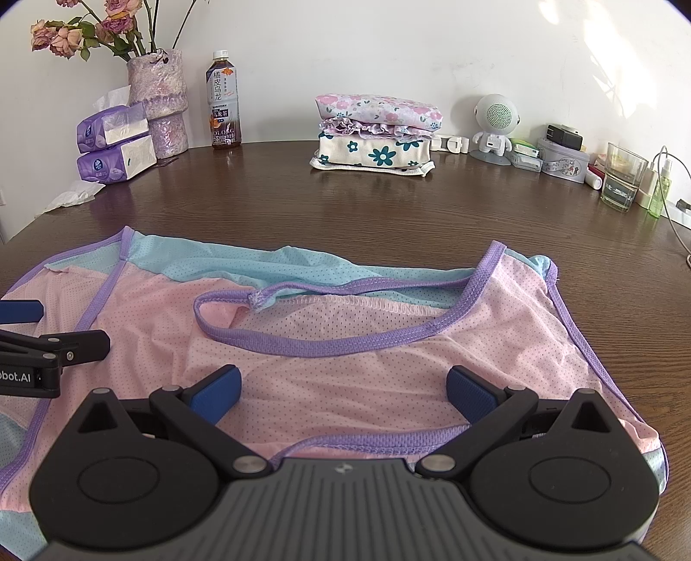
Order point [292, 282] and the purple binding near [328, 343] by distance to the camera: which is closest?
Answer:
the purple binding near [328, 343]
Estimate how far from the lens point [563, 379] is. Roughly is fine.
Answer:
0.15 metres
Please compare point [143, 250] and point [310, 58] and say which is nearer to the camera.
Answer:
point [143, 250]
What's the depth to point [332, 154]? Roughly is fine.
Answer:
0.42 metres
